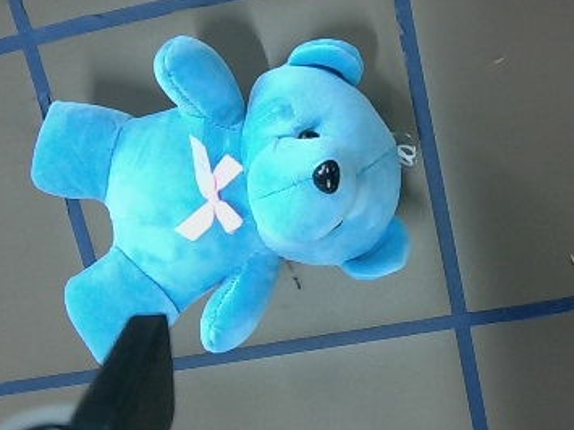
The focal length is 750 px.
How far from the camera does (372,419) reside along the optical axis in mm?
501

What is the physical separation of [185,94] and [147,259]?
0.326 ft

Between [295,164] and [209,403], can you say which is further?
[209,403]

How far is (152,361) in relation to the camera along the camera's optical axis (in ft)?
0.439

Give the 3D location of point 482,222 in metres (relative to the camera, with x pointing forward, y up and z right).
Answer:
(0.459, -0.005, 0.121)

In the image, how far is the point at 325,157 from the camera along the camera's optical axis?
15.31 inches

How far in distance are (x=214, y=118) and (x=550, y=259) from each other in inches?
8.77

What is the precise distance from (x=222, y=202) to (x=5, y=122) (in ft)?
0.563

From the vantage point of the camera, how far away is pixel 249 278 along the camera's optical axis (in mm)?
440

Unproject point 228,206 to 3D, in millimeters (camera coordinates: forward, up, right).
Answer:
(423, 5, -32)

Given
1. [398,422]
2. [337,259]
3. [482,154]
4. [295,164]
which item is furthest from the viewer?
[398,422]

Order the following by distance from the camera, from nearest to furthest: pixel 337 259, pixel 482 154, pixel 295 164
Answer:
pixel 295 164 < pixel 337 259 < pixel 482 154

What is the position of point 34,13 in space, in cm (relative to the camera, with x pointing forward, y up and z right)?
(47.4, 12.7, -15.9)

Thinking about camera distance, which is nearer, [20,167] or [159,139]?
[159,139]

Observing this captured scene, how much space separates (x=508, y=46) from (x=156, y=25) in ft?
0.709

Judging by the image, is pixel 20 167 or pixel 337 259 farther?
pixel 20 167

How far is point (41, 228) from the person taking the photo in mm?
509

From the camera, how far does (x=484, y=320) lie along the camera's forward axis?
0.474m

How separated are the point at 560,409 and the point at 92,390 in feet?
1.383

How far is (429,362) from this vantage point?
486 millimetres

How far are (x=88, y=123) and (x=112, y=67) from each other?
0.052 m

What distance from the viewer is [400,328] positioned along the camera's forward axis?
0.485 meters

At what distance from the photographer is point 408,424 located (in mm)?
498
